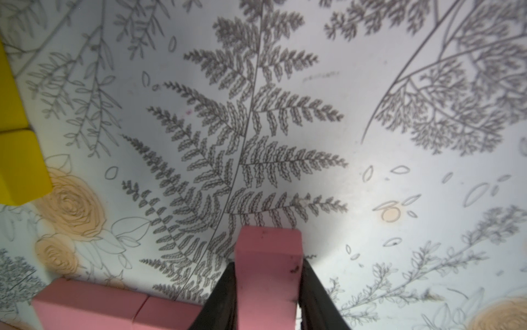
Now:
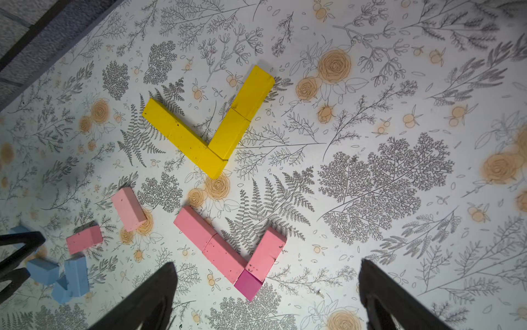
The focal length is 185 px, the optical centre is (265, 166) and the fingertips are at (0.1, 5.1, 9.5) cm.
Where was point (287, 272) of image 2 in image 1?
[336, 293]
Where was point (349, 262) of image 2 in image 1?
[500, 196]
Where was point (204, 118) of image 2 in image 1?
out of view
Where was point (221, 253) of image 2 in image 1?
out of view
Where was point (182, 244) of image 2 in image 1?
out of view
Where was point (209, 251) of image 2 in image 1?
out of view
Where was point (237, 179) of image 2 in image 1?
[92, 163]
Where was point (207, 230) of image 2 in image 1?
[122, 307]
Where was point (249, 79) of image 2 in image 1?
out of view
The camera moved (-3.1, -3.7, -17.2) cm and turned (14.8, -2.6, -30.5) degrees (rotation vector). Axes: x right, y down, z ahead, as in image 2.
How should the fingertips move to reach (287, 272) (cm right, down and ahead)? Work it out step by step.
Match in image 1: (336, 293)
Lens distortion: small
Without the rotation = (336, 293) rotated by (-14.8, 2.6, 30.5) degrees = (255, 411)
Shift in y = 411 − 272 = 139 px
Pixels from centre = 411 − 166 = 245 px
Depth = (focal length × move down − pixels from centre × move ahead) ÷ shift = (185 × (-3.7) − 245 × (-17.2)) ÷ 139 = (-684.5 − (-4214)) ÷ 139 = 3529.5 ÷ 139 = 25.4 cm
Right of the camera ≈ 3.0 cm
Down from the camera ≈ 13.6 cm
Offset = (right, down, depth) − fingertips = (3.0, 13.6, 25.4) − (0.1, 5.1, 9.5) = (2.9, 8.5, 15.9) cm
Between the fingers? no
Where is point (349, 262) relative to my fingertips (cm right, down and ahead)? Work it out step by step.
Match in image 1: (500, 196)
Lens distortion: small
Without the rotation = (500, 196) rotated by (-14.8, 2.6, 30.5) degrees = (496, 405)
Shift in x = 496 − 349 = 147 px
Pixels from centre = 496 − 265 = 231 px
Depth = (focal length × move right − pixels from centre × move ahead) ÷ shift = (185 × (-3.1) − 231 × (-17.2)) ÷ 147 = (-573.5 − (-3973.2)) ÷ 147 = 3399.7 ÷ 147 = 23.1 cm
Right of the camera ≈ 10.5 cm
Down from the camera ≈ 11.2 cm
Offset = (right, down, depth) − fingertips = (10.5, 11.2, 23.1) − (0.1, 5.1, 9.5) = (10.4, 6.1, 13.6) cm
Between the fingers? no
